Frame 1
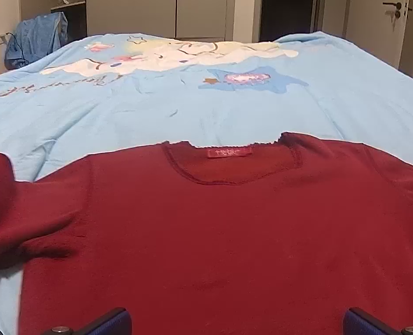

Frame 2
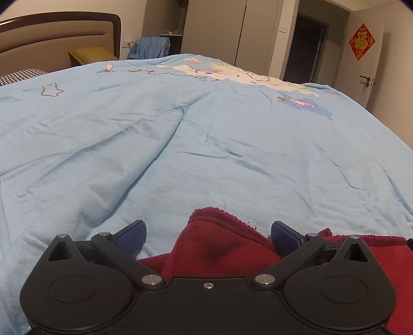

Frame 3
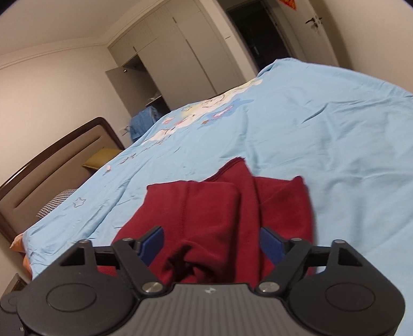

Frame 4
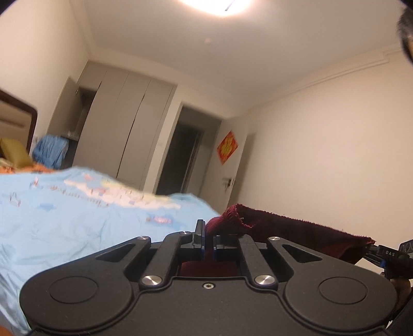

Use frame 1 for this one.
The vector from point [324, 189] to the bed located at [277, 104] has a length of 0.355 metres.
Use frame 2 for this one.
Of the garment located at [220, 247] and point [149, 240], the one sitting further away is point [149, 240].
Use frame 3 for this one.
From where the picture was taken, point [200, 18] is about 2.382 metres away.
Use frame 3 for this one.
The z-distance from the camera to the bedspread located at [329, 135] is 0.306 metres.
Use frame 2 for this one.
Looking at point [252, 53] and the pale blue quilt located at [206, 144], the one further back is point [252, 53].
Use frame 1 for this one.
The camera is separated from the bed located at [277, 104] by 0.666 metres.
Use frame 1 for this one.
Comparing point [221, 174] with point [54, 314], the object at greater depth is point [221, 174].
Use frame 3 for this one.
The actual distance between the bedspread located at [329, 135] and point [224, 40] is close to 2.859 metres.
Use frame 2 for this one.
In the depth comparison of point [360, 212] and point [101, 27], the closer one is point [360, 212].
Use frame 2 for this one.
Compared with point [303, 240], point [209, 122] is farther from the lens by 0.225 metres.
